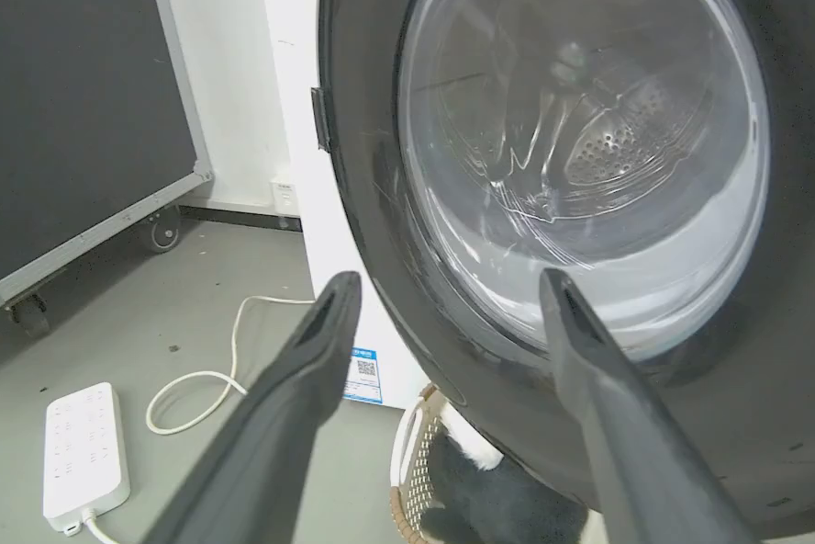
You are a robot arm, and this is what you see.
Range to the white power strip at (87, 483) (centimeters)? Number only. 57.8
How wide is the white power strip at (87, 483), for grasping purposes (centimeters)? Number only. 11.4
